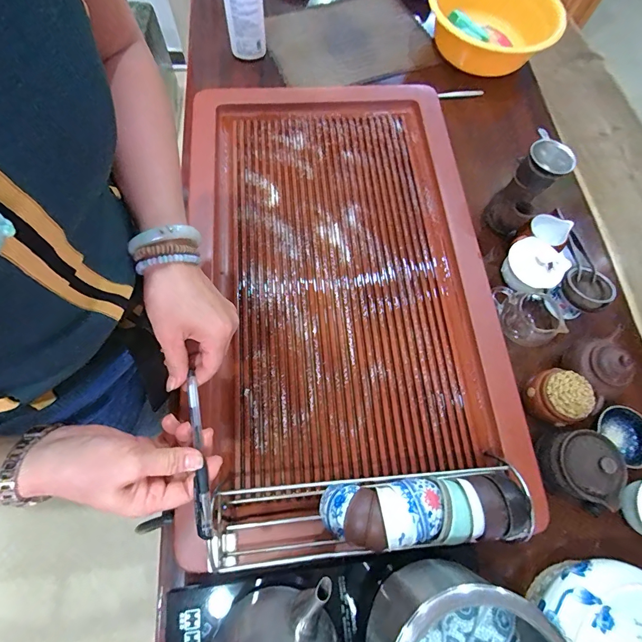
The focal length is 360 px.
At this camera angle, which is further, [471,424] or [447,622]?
[471,424]

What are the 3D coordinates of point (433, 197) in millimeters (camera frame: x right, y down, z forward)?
(198, -218, 636)

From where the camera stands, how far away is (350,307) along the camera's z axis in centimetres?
55.5

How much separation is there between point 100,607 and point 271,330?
1080 millimetres

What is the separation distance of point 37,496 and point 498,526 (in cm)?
43.2

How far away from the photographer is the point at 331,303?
558mm

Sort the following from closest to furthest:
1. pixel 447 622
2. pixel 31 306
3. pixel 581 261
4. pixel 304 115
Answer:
pixel 31 306 < pixel 447 622 < pixel 581 261 < pixel 304 115

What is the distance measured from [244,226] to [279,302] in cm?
14.9

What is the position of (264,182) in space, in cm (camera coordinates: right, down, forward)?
(-9.8, -24.2, 62.8)

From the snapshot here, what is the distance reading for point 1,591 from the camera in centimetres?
102.2

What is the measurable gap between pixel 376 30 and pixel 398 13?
4.08 inches

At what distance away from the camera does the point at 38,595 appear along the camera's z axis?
3.379ft

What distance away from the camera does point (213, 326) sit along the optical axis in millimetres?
321

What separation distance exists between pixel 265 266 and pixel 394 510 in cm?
38.0

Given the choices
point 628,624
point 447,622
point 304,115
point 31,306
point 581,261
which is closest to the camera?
point 31,306

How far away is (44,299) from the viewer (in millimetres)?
224

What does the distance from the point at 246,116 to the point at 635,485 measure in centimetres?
86.3

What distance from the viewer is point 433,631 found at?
331 millimetres

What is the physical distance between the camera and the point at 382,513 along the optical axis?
1.268 ft

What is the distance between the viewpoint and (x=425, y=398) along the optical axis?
51.5 cm

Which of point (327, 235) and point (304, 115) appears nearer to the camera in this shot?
point (327, 235)

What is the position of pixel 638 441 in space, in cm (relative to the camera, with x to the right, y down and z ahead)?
(46.2, 17.5, 52.4)

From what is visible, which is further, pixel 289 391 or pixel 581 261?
pixel 581 261
